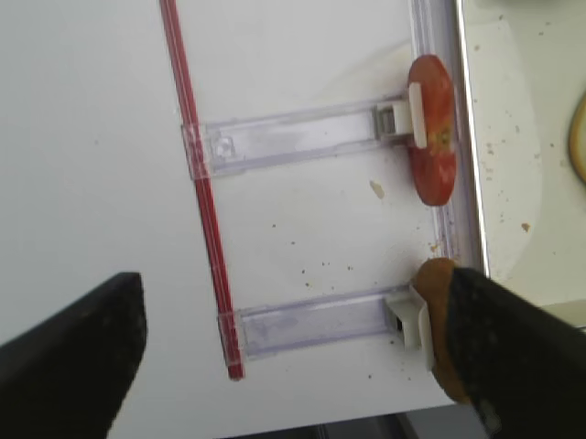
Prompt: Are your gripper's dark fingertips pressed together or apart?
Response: They are apart, with a wide gap between them.

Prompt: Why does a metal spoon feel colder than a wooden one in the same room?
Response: Metal conducts heat away from your hand faster than wood does.

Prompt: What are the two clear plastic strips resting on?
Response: A pale, speckled surface

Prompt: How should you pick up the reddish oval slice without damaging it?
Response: Grip it gently by its edges

Prompt: What distance along the pointing axis separates the jaws from the point located at (x=432, y=138)?
Response: The point located at (x=432, y=138): 15.7 centimetres.

